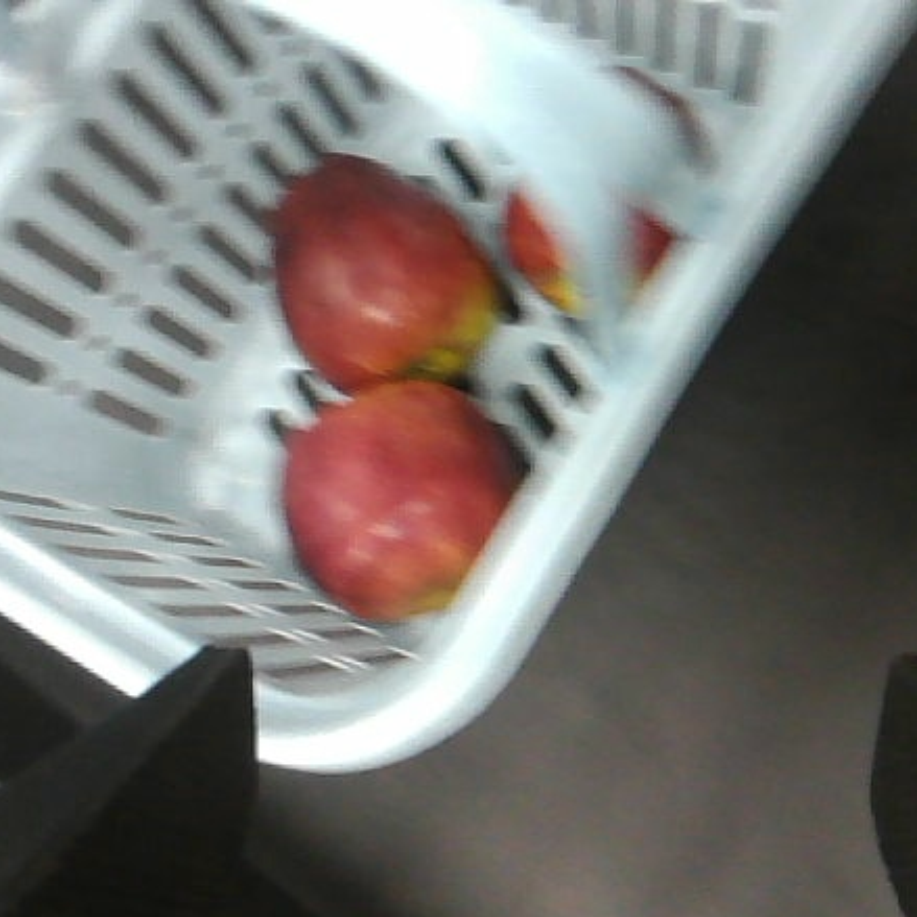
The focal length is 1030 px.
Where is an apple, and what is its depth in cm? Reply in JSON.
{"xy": [402, 479], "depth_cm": 31.3}
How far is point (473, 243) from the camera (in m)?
0.345
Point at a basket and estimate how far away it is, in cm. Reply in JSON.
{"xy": [105, 366], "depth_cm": 32.7}
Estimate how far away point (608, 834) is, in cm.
35.7
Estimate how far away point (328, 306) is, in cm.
32.9
